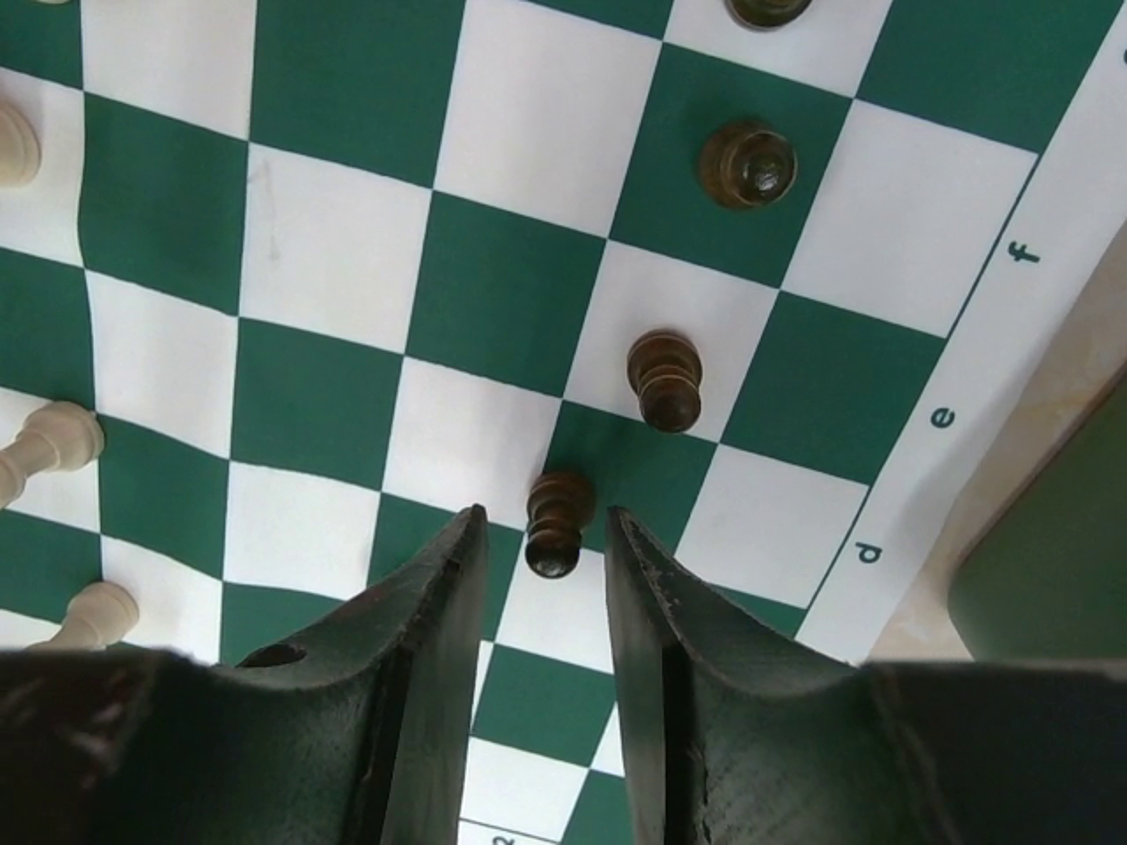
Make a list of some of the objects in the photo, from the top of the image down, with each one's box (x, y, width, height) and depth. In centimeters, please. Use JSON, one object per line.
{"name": "green and white chessboard", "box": [0, 0, 1127, 845], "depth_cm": 14.9}
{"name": "brown wooden chess piece", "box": [697, 120, 101, 89], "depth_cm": 11.0}
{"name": "brown wooden chess piece", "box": [627, 329, 76, 104], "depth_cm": 13.2}
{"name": "dark green object", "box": [949, 378, 178, 280], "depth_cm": 13.7}
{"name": "beige wooden chess piece", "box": [0, 401, 104, 108], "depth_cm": 16.1}
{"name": "brown wooden chess piece", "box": [525, 472, 70, 107], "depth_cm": 15.2}
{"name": "beige wooden chess piece", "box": [28, 581, 111, 69], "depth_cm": 18.5}

